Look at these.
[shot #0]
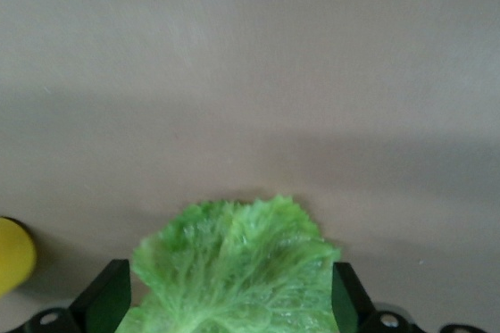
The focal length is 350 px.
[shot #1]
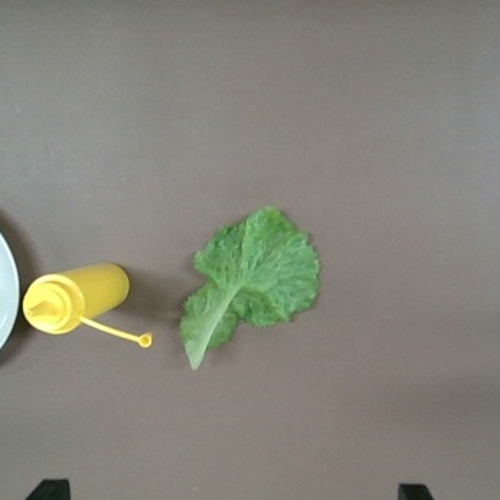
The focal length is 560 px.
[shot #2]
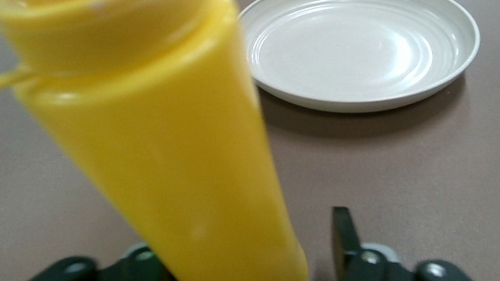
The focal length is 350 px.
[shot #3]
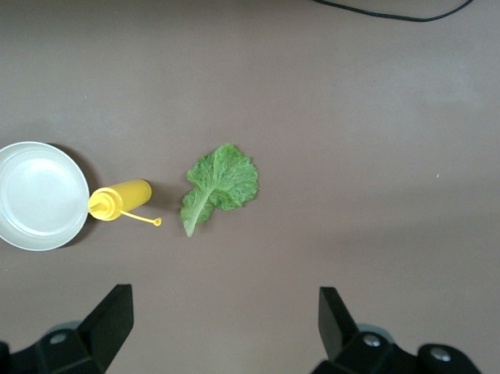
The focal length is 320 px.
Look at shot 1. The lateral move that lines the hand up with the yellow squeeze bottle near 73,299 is 146 mm left.
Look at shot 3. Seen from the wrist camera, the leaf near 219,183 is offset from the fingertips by 38 mm left.
